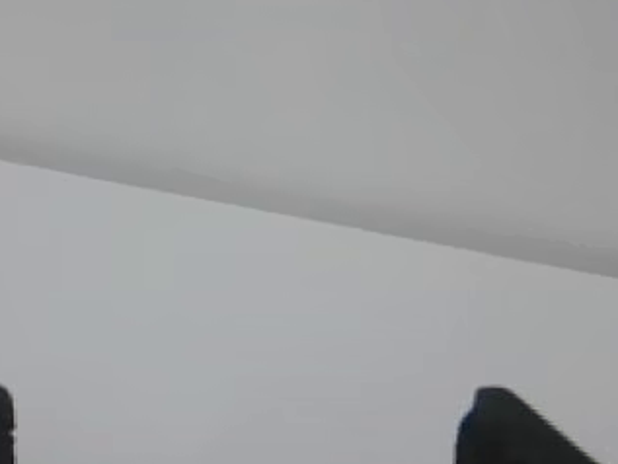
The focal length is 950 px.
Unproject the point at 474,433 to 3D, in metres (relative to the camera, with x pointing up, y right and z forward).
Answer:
(-0.023, 0.019, 0.112)

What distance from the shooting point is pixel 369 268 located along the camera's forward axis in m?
0.491

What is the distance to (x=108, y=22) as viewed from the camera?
0.488m

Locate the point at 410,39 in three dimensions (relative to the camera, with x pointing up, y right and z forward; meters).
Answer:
(0.093, 0.049, 0.469)

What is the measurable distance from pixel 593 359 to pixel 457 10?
174 mm

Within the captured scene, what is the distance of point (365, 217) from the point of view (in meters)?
0.528

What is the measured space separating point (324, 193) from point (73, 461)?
0.723ft

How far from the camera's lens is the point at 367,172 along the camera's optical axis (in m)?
0.512

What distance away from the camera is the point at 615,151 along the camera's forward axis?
1.592 feet

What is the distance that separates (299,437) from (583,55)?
226 millimetres

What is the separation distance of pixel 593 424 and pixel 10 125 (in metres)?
0.341

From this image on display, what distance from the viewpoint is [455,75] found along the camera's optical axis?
1.559 ft

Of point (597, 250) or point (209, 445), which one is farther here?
point (597, 250)

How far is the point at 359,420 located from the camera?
1.298 ft

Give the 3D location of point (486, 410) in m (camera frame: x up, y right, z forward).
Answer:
(-0.020, 0.020, 0.111)

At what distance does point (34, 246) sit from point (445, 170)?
215 millimetres

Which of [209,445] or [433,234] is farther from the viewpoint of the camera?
[433,234]

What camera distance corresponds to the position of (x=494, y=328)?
0.461m

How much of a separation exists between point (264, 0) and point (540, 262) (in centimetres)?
20.4

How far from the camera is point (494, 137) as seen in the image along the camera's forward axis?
0.491 meters
